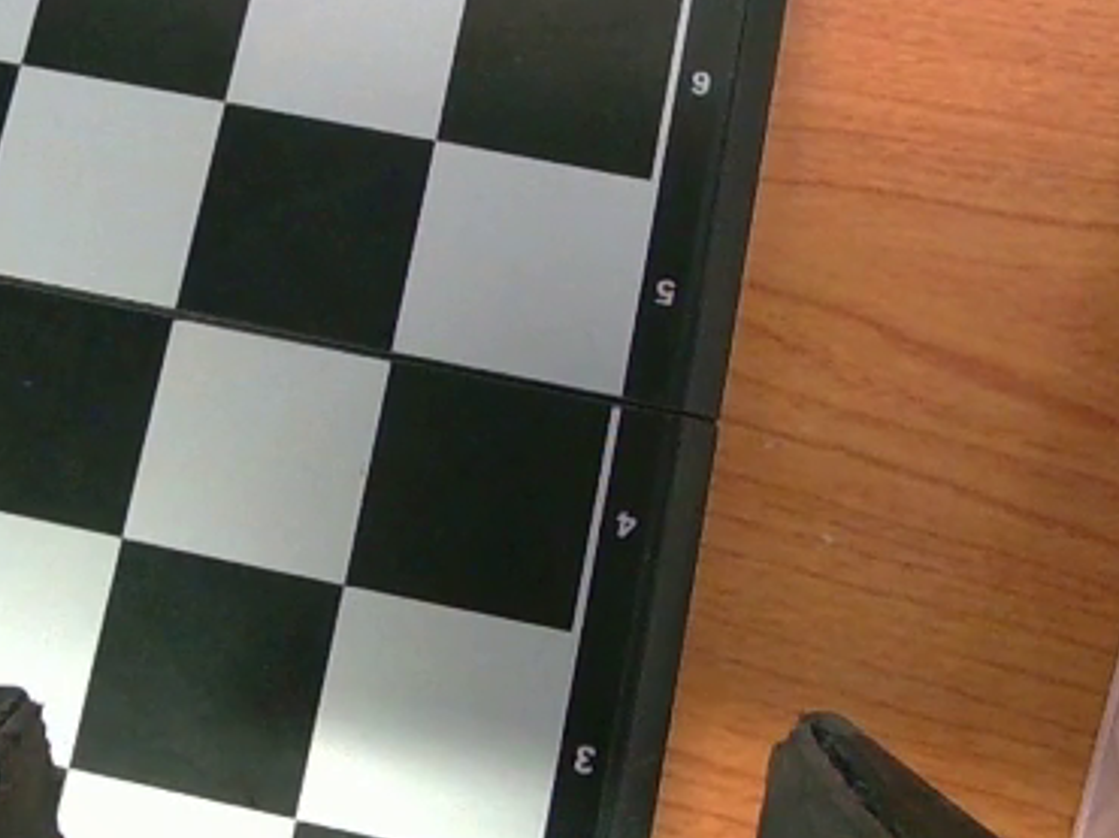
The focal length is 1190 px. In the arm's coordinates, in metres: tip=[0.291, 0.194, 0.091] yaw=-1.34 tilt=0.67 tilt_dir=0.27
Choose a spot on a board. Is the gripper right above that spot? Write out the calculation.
Board: at (98, 131)
Spot straight below the gripper: (443, 681)
Error right in the image ≈ -0.049 m
Error up in the image ≈ 0.078 m
Image right, in the arm's axes = (cos(yaw), sin(yaw)) = (cos(-1.34), sin(-1.34)) = (0.229, -0.973)
Image up, in the arm's axes = (-sin(yaw), cos(yaw)) = (0.973, 0.229)
Move = error right × image right + error up × image up = -0.049 × (0.229, -0.973) + 0.078 × (0.973, 0.229) = (0.065, 0.066) m
Target = tip + move = (0.291, 0.194) + (0.065, 0.066) = (0.356, 0.260) m
Distance to move = √(0.065² + 0.066²) = 0.093 m
Lined up (within 0.02 m)? 0.093 ≥ 0.02, so no
